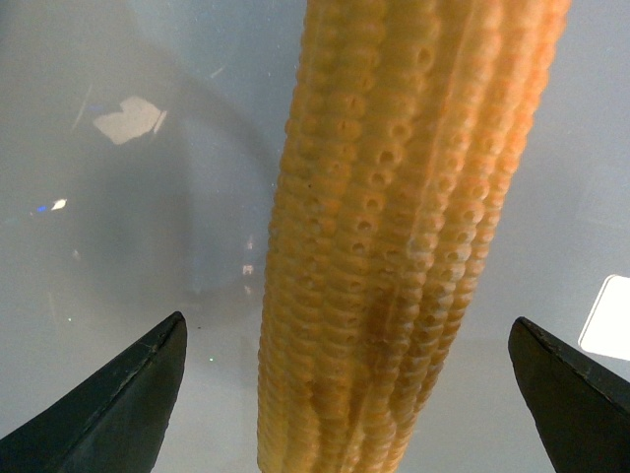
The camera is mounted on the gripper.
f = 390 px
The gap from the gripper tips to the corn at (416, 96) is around 0.06 m.
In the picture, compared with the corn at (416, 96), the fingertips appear lower.
